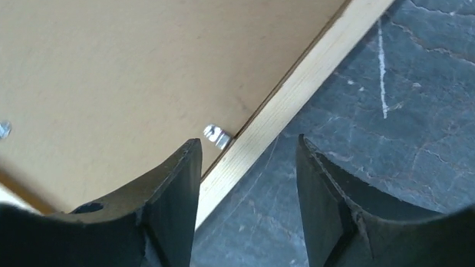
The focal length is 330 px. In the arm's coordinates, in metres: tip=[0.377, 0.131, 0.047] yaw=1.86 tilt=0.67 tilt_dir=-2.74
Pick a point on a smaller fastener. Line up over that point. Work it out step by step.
Smaller fastener: pixel (216, 135)
Spot straight below the gripper: (254, 126)
Gap right in the picture ~ -0.022 m
Gap up in the picture ~ -0.008 m
Picture right, in the arm's axes = (cos(yaw), sin(yaw)) = (cos(1.86), sin(1.86)) = (-0.285, 0.958)
Picture up, in the arm's axes = (-sin(yaw), cos(yaw)) = (-0.958, -0.285)
Move = gap right * picture right + gap up * picture up = -0.022 * (-0.285, 0.958) + (-0.008) * (-0.958, -0.285) = (0.014, -0.019) m
Goal = tip + move = (0.377, 0.131) + (0.014, -0.019) = (0.391, 0.112) m
Length of the move = sqrt(0.014**2 + (-0.019)**2) = 0.024 m
Lined up before the move (within 0.02 m)? 0.024 >= 0.02, so no
